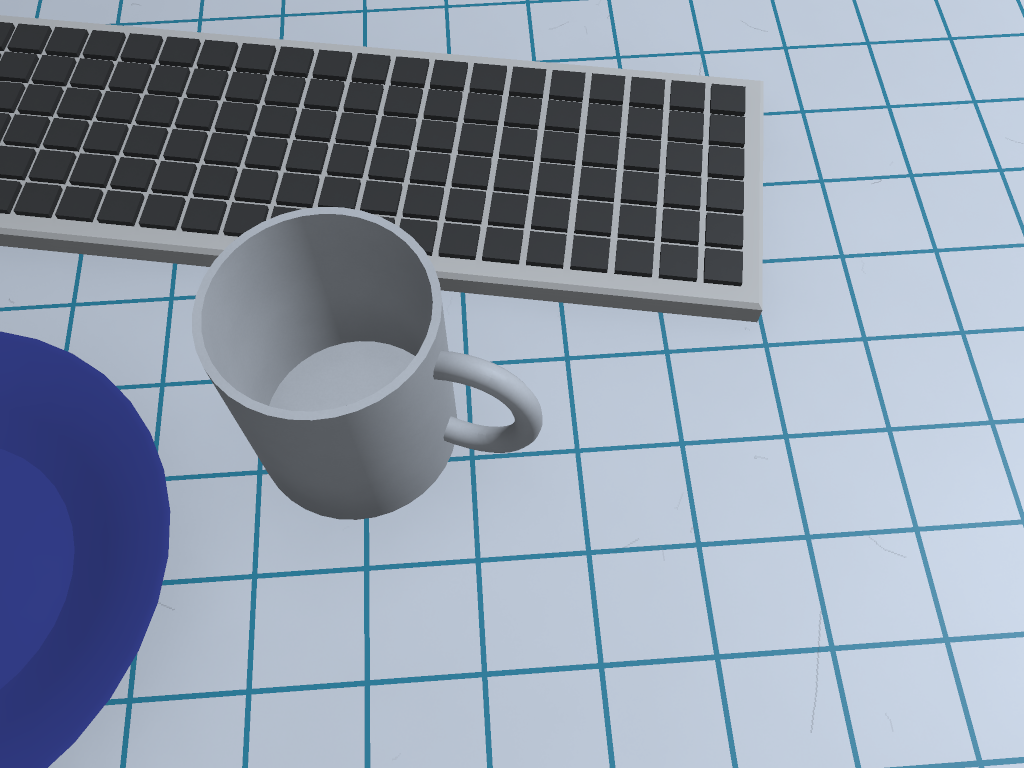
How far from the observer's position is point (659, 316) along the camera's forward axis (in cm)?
42.2

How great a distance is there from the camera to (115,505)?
0.370 metres

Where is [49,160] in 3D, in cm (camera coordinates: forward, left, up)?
(44.1, 21.0, 10.2)

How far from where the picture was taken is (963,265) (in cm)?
43.3

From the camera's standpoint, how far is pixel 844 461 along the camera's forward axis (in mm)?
391

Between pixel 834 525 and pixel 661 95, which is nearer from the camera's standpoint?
pixel 834 525

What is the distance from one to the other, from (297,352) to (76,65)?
20.1 cm

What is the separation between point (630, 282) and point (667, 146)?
2.95 inches

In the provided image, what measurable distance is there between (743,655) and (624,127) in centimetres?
24.2

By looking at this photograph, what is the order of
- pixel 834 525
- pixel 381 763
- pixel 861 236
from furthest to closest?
1. pixel 861 236
2. pixel 834 525
3. pixel 381 763

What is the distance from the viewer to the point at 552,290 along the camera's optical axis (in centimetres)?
41.5

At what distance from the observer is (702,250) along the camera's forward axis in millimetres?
421

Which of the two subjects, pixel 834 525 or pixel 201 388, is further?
pixel 201 388

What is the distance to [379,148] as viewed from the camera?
0.444 metres

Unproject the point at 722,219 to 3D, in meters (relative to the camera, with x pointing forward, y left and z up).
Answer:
(0.425, -0.092, 0.072)

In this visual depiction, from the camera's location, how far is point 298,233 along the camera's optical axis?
34.1 centimetres

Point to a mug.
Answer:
(338, 345)

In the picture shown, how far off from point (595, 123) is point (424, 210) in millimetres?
92
